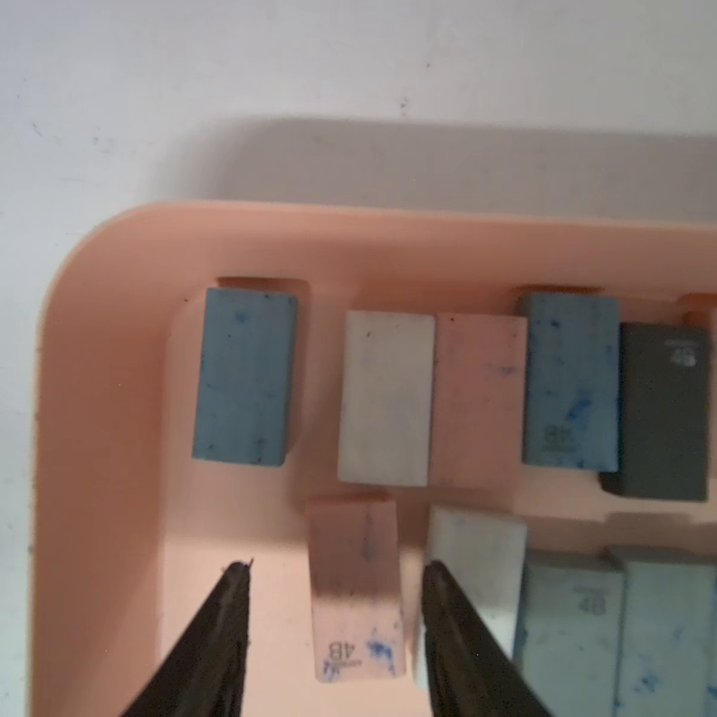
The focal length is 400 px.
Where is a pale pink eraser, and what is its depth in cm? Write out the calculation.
Position in the image: (480, 345)
Edges: (433, 400), (523, 404)
Apparent size = sqrt((523 - 433)^2 + (404 - 400)^2) = 90 px
Physical size ≈ 2.4 cm
Distance from the camera = focal length * physical size / apparent size = 400 * 2.4 / 90 = 10.7 cm
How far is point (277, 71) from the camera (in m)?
0.121
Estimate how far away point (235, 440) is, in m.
0.110
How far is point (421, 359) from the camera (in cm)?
11.0
